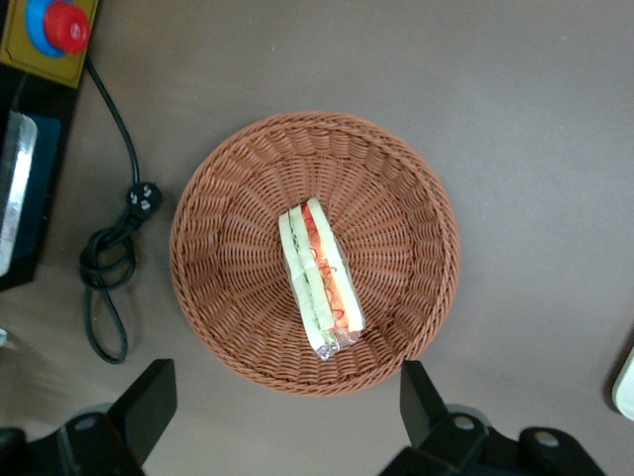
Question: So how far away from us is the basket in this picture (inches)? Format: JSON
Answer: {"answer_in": 15.5}

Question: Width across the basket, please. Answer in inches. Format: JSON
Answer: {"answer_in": 11.4}

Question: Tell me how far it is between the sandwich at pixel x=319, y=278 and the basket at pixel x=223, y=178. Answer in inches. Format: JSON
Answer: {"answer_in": 5.8}

